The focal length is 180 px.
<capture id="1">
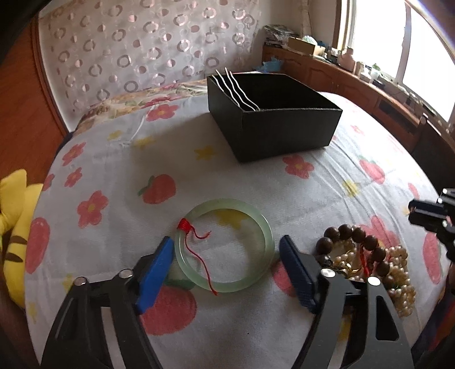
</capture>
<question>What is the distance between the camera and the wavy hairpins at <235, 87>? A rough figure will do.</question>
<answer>21 centimeters</answer>
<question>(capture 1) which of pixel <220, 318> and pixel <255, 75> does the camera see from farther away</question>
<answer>Pixel <255, 75></answer>
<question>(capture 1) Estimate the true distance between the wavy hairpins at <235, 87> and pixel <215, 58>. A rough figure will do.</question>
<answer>190 centimeters</answer>
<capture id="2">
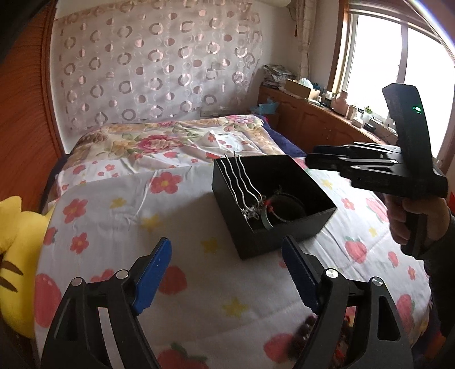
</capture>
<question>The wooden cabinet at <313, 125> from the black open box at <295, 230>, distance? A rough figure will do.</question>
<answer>157 centimeters</answer>
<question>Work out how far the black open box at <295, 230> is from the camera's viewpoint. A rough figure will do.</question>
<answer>18 centimeters</answer>
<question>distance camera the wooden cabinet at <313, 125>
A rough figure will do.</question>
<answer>140 centimeters</answer>
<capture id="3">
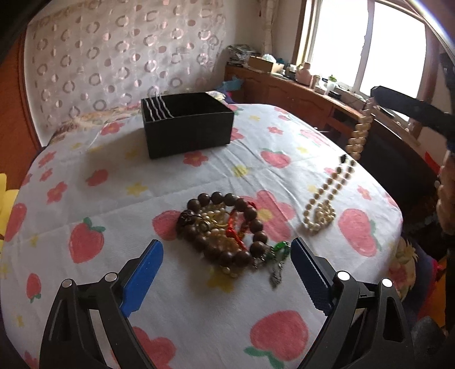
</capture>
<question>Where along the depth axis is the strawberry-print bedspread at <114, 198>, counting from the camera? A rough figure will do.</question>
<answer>17 centimeters</answer>
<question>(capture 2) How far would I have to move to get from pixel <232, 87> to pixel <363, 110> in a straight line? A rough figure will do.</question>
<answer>146 centimeters</answer>
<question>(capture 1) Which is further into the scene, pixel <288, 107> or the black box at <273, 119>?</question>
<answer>Pixel <288, 107></answer>
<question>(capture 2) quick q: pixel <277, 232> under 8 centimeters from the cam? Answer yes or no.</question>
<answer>No</answer>
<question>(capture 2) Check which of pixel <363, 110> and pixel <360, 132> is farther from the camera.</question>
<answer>Pixel <363, 110></answer>
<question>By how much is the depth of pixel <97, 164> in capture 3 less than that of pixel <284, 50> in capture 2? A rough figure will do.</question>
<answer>140 centimeters</answer>
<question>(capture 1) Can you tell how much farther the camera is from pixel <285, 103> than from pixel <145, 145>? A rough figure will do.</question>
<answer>5 centimeters</answer>
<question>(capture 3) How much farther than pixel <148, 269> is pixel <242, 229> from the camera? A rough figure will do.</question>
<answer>8 centimeters</answer>
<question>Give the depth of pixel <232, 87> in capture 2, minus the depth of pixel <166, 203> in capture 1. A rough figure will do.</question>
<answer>163 centimeters</answer>
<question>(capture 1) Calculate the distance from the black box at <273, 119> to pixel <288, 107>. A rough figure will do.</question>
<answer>13 centimeters</answer>
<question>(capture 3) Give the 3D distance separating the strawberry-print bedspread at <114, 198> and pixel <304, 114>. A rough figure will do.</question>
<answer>150 centimeters</answer>
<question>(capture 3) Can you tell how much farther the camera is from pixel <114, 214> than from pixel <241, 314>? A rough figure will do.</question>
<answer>5 centimeters</answer>
